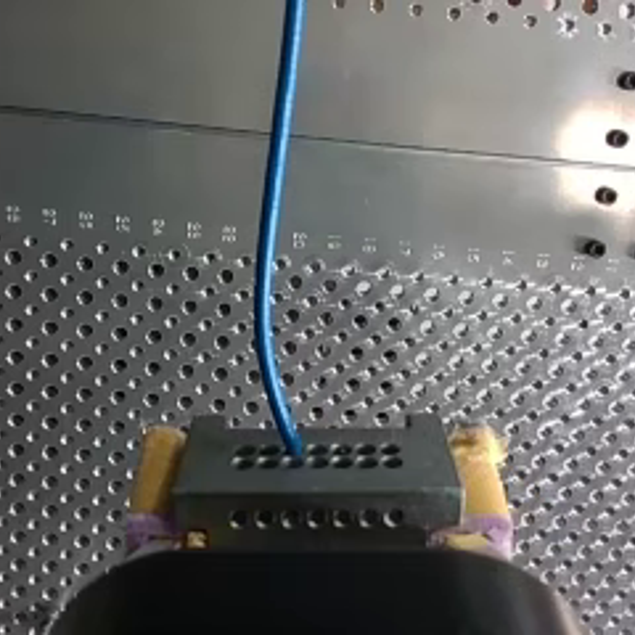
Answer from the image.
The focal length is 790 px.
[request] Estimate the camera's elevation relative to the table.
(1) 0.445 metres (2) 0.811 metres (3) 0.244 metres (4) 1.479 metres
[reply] (1) 0.445 metres
